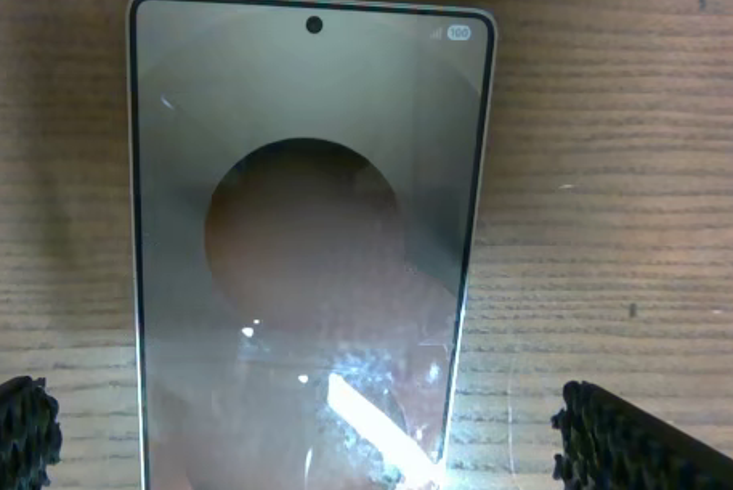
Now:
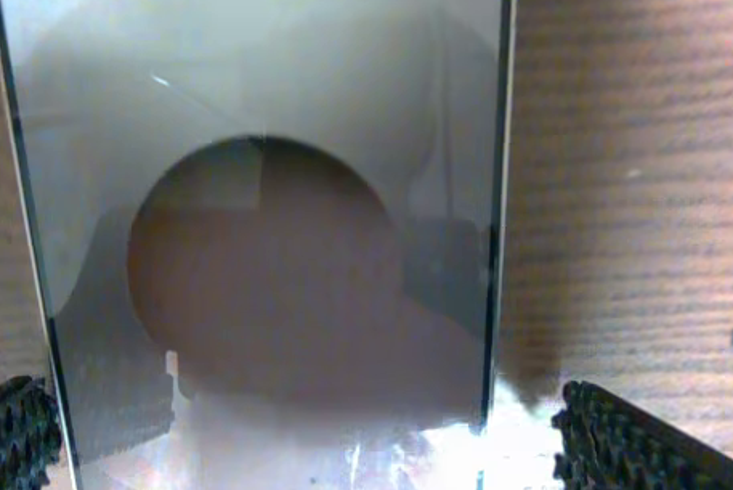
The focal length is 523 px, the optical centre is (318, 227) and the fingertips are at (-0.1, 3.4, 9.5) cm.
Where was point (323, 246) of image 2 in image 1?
[348, 221]
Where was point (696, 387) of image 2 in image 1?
[605, 347]
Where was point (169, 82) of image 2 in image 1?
[250, 96]
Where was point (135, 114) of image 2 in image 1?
[225, 118]
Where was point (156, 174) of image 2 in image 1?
[230, 164]
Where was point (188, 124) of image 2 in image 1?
[260, 127]
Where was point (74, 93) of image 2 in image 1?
[181, 101]
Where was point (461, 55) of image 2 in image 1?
[456, 95]
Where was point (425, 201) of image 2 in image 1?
[422, 191]
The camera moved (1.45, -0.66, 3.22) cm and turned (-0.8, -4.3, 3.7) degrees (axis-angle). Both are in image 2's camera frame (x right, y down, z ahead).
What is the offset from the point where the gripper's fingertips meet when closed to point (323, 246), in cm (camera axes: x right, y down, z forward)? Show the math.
In image 1: (348, 221)
Lens distortion: small
Without the rotation = (348, 221) rotated by (0.8, 4.3, -3.7) degrees = (387, 210)
Parallax in x = 387 - 323 = 64 px
Pixels from centre = 387 - 318 = 69 px
Depth = (focal length · move right - pixels from centre · move ahead) / parallax = (523 · 1.45 - 69 · 3.22) / 64 = (758.35 - 222.18) / 64 = 536.17 / 64 = 8.4 cm
Right of the camera = (x - centre x) · depth / focal length = (323 - 318) · 8.4 / 523 = 0.1 cm
Down from the camera = (y - centre y) · depth / focal length = (246 - 227) · 8.4 / 523 = 0.3 cm
Offset = (right, down, depth) - fingertips = (0.1, 0.3, 8.4) - (-0.1, 3.4, 9.5) = (0.2, -3.1, -1.1) cm
Would the fingertips close on that exact spot? no
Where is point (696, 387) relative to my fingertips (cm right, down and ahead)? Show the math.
In image 1: (605, 347)
Lens distortion: small
Without the rotation = (605, 347) rotated by (0.8, 4.3, -3.7) degrees = (665, 324)
Parallax in y = 324 - 387 = -63 px
Pixels from centre = 324 - 227 = 97 px
Depth = (focal length · move down - pixels from centre · move ahead) / parallax = (523 · (-0.66) - 97 · 3.22) / (-63) = (-345.18 - 312.34) / (-63) = -657.52 / (-63) = 10.4 cm
Right of the camera = (x - centre x) · depth / focal length = (696 - 318) · 10.4 / 523 = 7.5 cm
Down from the camera = (y - centre y) · depth / focal length = (387 - 227) · 10.4 / 523 = 3.2 cm
Offset = (right, down, depth) - fingertips = (7.5, 3.2, 10.4) - (-0.1, 3.4, 9.5) = (7.6, -0.2, 0.9) cm
Would the fingertips close on that exact spot? no
